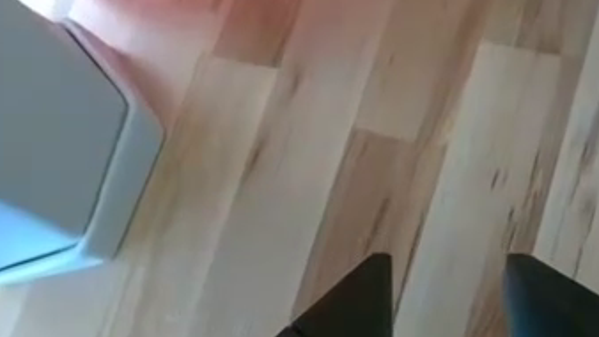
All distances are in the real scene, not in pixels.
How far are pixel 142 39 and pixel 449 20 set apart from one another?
0.520 ft

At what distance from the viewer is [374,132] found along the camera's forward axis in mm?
249

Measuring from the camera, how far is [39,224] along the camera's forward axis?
0.24 metres

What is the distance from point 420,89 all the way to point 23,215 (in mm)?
161

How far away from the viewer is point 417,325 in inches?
8.70

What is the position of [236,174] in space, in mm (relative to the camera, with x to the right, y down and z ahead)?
(-27, 3, 272)

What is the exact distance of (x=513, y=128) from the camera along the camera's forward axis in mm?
224

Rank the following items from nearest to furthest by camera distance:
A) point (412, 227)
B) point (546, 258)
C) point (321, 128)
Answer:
point (546, 258)
point (412, 227)
point (321, 128)

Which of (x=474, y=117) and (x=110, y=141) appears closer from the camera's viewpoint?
(x=474, y=117)

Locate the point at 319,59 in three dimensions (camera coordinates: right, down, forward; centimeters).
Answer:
(1.0, -5.0, 26.9)

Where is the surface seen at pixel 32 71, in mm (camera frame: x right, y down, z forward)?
(-94, -34, 226)

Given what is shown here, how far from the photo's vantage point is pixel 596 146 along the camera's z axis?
20.8 centimetres

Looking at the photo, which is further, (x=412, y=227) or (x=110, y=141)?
(x=110, y=141)

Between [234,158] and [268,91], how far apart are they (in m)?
0.04

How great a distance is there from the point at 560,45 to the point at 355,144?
0.10m

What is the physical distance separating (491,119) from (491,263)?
0.194ft

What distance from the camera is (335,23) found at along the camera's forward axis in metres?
0.27

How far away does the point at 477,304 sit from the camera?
0.21m

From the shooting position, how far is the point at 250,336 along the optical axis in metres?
0.25

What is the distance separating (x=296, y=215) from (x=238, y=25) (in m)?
0.10

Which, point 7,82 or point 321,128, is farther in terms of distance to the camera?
point 321,128

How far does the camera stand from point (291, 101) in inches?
10.60

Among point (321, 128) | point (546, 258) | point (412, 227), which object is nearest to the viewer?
point (546, 258)
